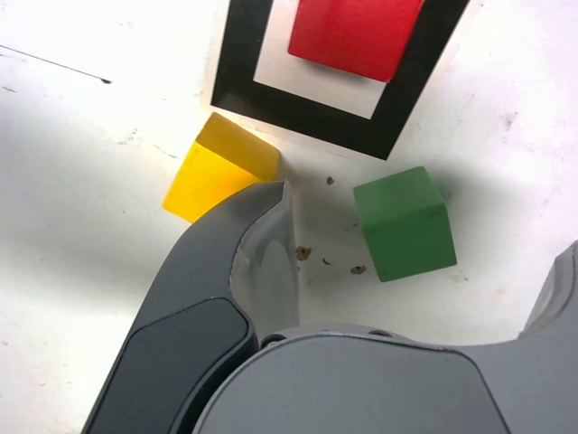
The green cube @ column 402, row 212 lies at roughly 17 cm from the camera.
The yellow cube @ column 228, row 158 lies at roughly 15 cm from the camera.
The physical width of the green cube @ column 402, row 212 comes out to 4 cm.
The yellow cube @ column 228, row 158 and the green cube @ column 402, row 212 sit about 8 cm from each other.
